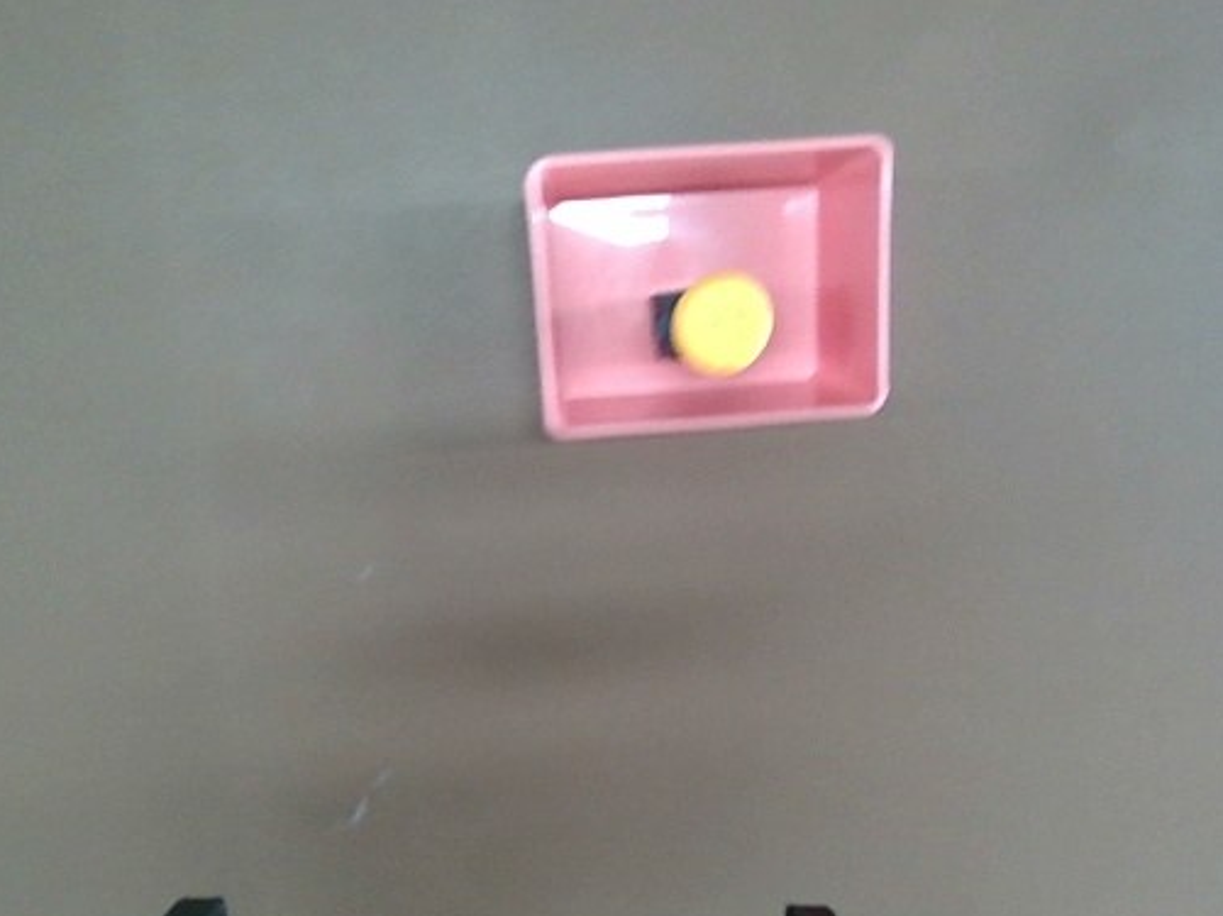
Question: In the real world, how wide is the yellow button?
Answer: It measures about 4 centimeters.

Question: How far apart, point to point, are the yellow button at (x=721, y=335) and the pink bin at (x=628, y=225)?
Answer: That's roughly 10 centimeters.

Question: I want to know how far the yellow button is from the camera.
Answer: 38 centimeters.

